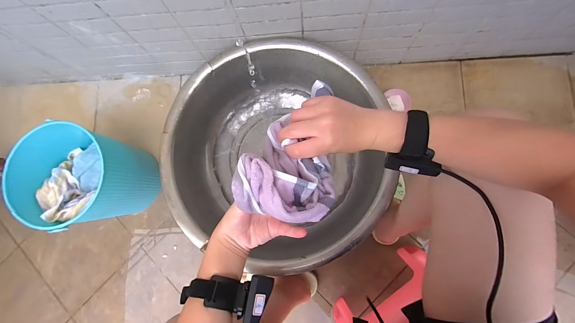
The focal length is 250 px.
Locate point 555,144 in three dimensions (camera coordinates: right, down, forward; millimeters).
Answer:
(249, -16, 234)

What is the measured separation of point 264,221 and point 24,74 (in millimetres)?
1072

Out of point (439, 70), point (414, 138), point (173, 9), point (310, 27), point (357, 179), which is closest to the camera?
point (414, 138)

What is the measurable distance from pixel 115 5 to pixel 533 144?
768 mm

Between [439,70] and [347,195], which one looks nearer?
[347,195]

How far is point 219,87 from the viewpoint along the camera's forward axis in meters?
0.695

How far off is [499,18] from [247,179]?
746 mm

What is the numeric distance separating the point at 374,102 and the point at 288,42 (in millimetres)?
269

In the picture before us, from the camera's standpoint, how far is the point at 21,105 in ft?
2.962

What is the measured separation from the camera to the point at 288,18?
59.7cm

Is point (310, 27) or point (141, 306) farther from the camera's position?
point (141, 306)

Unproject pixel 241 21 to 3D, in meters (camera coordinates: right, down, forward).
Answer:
(-0.109, -0.335, 0.602)

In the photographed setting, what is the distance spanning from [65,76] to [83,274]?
665mm

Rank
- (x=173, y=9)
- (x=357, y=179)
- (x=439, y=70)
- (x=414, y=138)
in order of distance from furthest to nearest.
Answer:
1. (x=439, y=70)
2. (x=357, y=179)
3. (x=173, y=9)
4. (x=414, y=138)

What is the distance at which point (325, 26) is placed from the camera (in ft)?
2.054

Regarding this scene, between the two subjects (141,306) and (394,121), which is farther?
(141,306)

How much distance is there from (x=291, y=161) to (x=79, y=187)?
66.0 cm

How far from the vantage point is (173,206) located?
2.054ft

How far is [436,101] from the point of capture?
778mm

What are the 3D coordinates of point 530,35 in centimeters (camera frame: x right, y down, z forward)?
(65.3, -34.0, 67.7)

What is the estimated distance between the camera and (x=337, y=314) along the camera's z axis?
70.3cm

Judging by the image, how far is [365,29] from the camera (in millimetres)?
639

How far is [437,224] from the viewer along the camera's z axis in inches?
15.69
